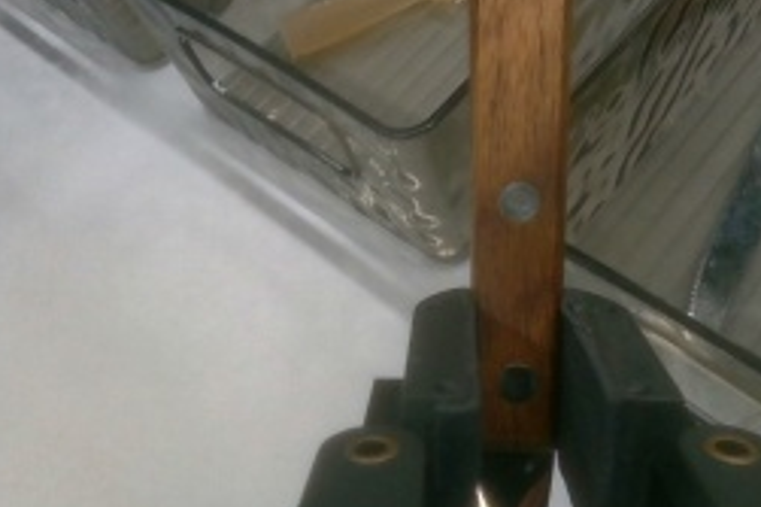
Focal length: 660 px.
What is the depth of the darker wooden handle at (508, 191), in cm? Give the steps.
True size ~ 1.1 cm
Edge pixels: (474, 191), (562, 191)
Apparent size = 562 - 474 = 88 px
Distance from the camera = focal length * true size / apparent size = 660 * 1.1 / 88 = 8.3 cm
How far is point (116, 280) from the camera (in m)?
0.261
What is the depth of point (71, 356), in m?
0.249
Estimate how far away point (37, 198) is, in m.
0.286
